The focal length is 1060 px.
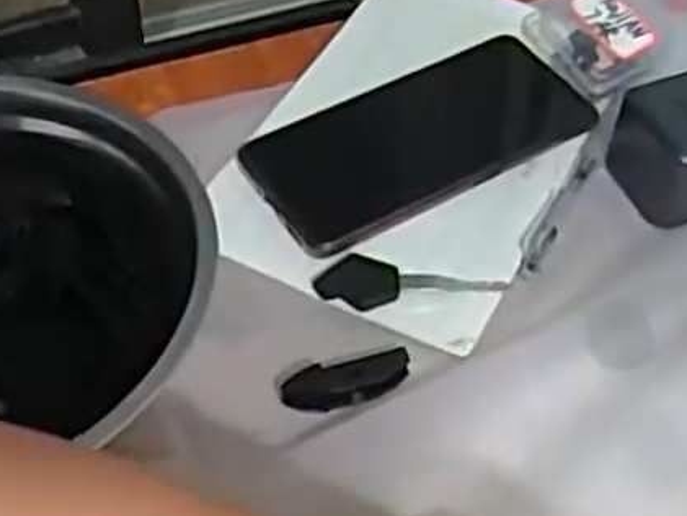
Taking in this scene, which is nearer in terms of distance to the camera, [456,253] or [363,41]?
[456,253]

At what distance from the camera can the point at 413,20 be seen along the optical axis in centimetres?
55.2

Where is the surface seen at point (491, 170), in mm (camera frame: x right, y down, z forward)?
(70, -41, 498)

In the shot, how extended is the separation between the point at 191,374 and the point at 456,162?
161 mm

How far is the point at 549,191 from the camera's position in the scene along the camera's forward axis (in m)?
0.49

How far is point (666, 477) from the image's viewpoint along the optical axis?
41.0cm

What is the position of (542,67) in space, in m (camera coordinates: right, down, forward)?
(0.101, -0.097, 0.531)

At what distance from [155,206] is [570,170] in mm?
195

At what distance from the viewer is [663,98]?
47.9cm

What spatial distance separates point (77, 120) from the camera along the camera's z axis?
46.4 centimetres

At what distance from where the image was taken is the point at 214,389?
429 millimetres

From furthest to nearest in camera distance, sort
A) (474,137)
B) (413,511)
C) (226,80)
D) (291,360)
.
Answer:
(226,80)
(474,137)
(291,360)
(413,511)

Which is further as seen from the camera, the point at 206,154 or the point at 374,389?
the point at 206,154

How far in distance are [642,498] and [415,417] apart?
0.302 feet

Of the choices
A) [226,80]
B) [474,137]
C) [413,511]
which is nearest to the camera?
[413,511]

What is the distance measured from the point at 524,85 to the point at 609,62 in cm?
4.9

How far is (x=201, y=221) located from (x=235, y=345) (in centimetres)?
6.5

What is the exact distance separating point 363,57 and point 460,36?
5.5 centimetres

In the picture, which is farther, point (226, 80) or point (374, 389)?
point (226, 80)

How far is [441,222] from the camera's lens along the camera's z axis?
48.1cm

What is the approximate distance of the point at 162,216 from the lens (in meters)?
0.44

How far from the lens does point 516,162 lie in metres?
0.50

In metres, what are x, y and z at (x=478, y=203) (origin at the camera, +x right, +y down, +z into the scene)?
(0.063, -0.025, 0.488)
